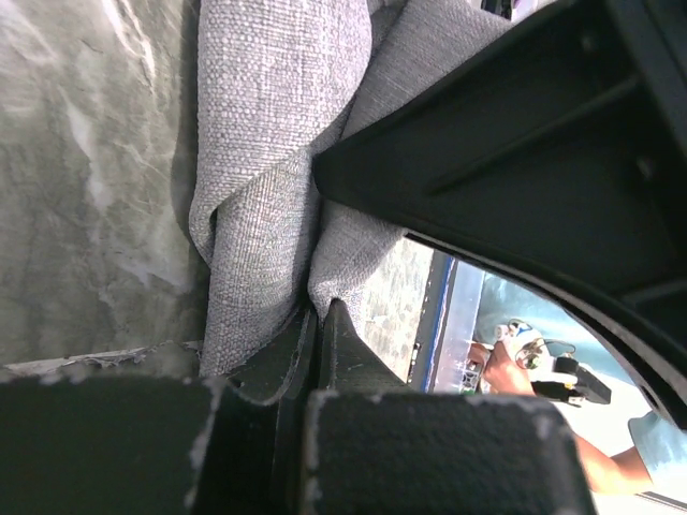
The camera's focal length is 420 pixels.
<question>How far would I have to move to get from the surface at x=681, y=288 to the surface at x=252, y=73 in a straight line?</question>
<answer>93 mm</answer>
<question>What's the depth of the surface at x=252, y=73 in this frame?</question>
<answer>86 mm</answer>
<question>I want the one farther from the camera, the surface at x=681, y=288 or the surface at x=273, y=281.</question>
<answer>the surface at x=273, y=281</answer>
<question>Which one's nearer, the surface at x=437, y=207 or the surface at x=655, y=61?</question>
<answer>the surface at x=655, y=61</answer>
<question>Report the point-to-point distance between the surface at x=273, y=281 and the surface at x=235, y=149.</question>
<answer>36 mm</answer>
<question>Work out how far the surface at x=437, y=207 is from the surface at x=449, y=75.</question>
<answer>31 mm</answer>
